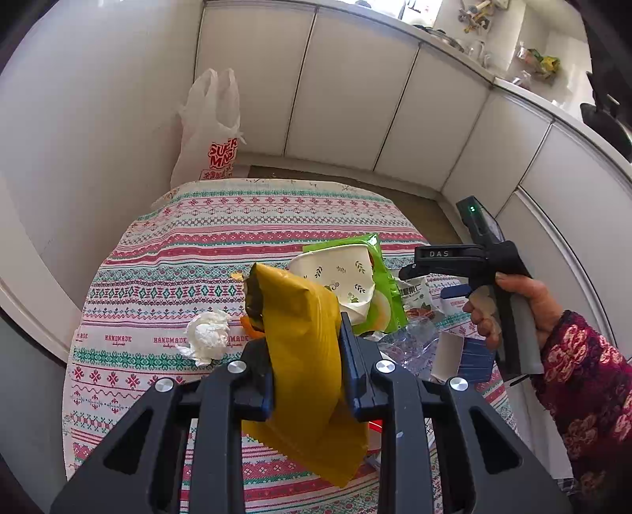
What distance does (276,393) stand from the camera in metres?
0.077

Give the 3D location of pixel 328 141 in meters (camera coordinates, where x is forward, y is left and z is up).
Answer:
(0.913, -0.067, 0.490)

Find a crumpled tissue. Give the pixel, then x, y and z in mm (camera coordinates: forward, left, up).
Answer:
(205,336), at (218, 104, -74)

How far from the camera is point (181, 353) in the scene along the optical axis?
0.225m

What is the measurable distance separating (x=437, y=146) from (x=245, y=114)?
2.761 ft

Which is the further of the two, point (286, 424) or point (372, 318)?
point (372, 318)

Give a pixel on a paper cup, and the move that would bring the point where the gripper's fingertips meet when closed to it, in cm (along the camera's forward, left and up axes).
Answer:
[340,281], offset (12.0, -3.0, 1.5)

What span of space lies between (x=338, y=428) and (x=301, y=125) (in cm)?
97.7

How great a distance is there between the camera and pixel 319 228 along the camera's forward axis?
41.0 cm

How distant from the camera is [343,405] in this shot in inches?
3.08

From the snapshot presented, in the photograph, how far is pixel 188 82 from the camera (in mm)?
609

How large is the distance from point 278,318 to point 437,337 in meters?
0.251

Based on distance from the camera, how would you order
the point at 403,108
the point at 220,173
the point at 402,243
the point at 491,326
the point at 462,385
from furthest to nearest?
the point at 403,108, the point at 220,173, the point at 402,243, the point at 491,326, the point at 462,385

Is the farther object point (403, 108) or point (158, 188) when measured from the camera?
point (403, 108)

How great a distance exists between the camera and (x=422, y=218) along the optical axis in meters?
1.022

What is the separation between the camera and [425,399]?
2.52 inches

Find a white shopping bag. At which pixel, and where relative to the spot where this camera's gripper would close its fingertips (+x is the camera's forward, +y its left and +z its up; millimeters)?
(209,131), offset (445, 287, 403)

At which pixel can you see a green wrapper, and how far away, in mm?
[379, 285], 253 mm

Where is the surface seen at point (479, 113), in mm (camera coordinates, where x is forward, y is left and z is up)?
(762, -768, 677)

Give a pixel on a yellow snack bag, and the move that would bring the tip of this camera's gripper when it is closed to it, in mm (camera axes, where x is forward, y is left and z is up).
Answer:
(304, 356), offset (-51, 2, 2)

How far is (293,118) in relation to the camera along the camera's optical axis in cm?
82.5

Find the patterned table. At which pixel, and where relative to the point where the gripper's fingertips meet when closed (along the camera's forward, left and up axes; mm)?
(190,253), offset (186, 172, 46)
